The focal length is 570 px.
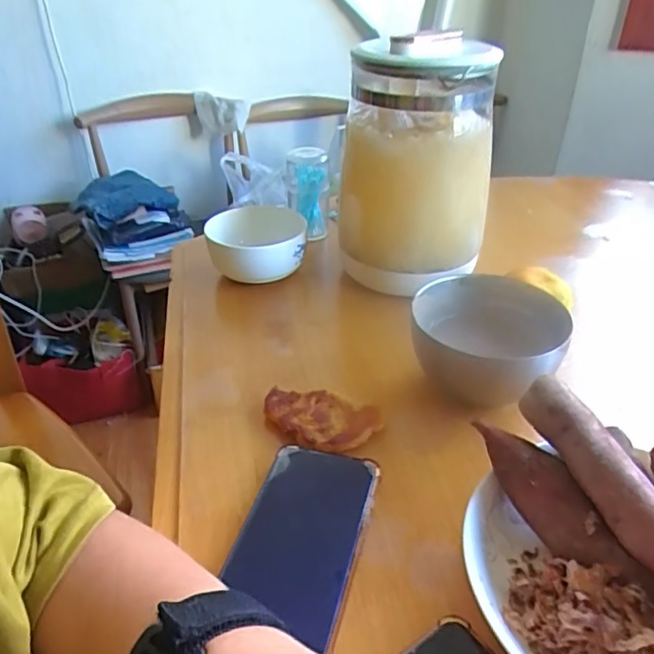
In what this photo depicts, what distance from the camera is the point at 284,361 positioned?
488 mm

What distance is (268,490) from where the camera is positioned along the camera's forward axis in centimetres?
36.8

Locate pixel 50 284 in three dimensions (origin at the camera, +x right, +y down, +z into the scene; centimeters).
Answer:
(-76.4, -11.8, 156.7)

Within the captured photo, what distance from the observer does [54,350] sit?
1497 millimetres

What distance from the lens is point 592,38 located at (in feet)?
4.58

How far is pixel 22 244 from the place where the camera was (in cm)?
159.2

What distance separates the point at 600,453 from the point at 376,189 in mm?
342

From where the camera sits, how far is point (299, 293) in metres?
0.60

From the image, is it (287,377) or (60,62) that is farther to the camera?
(60,62)

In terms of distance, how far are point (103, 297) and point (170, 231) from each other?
1.211ft

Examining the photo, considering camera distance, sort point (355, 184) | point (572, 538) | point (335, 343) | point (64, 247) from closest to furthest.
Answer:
point (572, 538)
point (335, 343)
point (355, 184)
point (64, 247)

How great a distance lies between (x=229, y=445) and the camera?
0.42m

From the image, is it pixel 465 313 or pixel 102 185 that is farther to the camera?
pixel 102 185

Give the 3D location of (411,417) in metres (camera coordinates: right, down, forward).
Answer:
(0.064, 0.069, 0.430)

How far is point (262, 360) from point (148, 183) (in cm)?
110.6

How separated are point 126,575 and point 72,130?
4.855 feet

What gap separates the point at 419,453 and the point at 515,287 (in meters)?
0.16

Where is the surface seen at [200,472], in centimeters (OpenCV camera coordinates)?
(-8.8, 10.2, 39.6)

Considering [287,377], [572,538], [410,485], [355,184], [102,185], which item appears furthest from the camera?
[102,185]

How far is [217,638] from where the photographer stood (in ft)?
0.70

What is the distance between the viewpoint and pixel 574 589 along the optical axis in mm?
275

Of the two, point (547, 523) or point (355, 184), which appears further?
point (355, 184)

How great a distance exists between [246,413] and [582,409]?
0.789 feet
